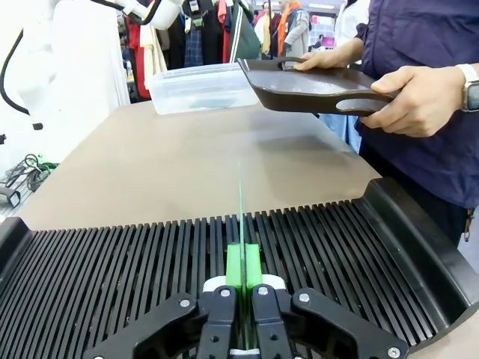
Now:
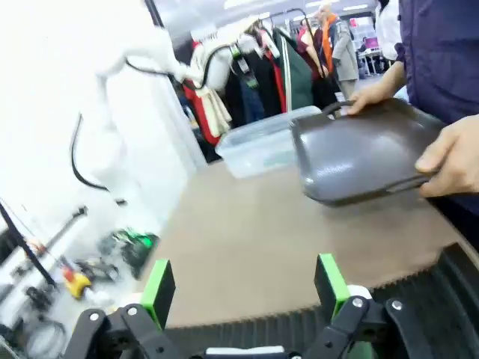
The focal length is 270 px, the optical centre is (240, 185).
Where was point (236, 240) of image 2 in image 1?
[146, 162]
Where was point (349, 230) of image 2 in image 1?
[269, 163]
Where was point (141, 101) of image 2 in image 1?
[85, 41]
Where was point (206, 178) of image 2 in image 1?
[128, 112]
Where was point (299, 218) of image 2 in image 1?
[217, 149]
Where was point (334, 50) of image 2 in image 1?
[288, 35]
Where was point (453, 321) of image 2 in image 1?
[391, 253]
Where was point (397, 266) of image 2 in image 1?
[320, 198]
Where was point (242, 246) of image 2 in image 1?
[151, 167]
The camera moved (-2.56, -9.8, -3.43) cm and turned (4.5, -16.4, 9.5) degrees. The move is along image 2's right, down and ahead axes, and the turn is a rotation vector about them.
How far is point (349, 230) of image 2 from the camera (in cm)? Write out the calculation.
Same point in image 1: (269, 163)
Lens distortion: too large to triangulate
Estimated depth ≈ 43.6 cm
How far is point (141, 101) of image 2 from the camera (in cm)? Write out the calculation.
Same point in image 1: (85, 41)
Lens distortion: too large to triangulate
Estimated depth ≈ 180.6 cm
